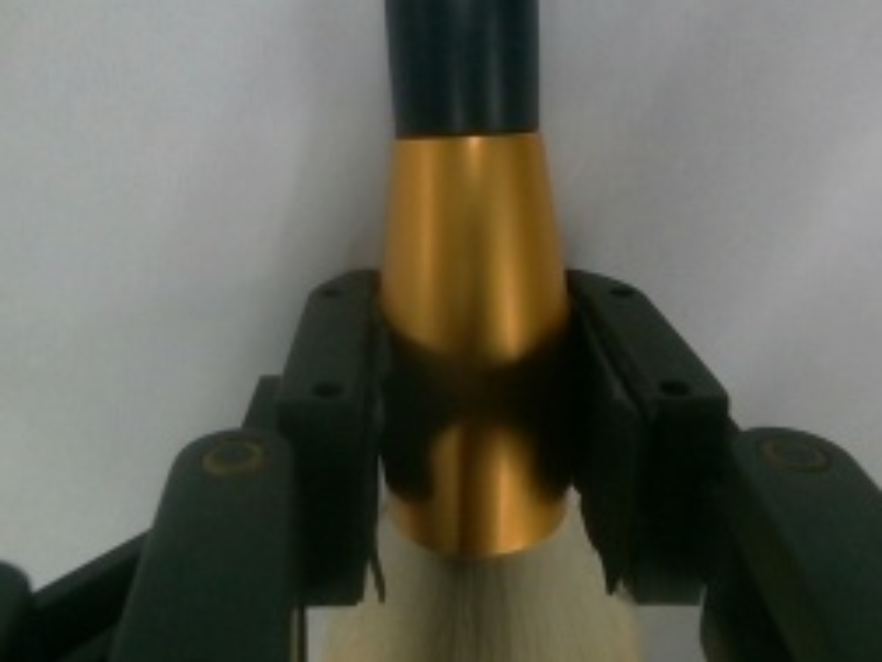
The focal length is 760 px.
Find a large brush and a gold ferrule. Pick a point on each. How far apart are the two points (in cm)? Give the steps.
Large brush: at (467, 232), depth ≈ 7.6 cm
Gold ferrule: at (474, 299), depth ≈ 7.7 cm
Offset across the image ≈ 0.7 cm
Depth offset = 7.7 − 7.6 = 0.1 cm
Total distance = √(offset across the image² + depth offset²) = √(0.7² + 0.1²) = 0.7 cm
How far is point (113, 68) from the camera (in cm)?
9.5
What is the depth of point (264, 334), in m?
0.11
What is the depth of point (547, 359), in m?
0.08
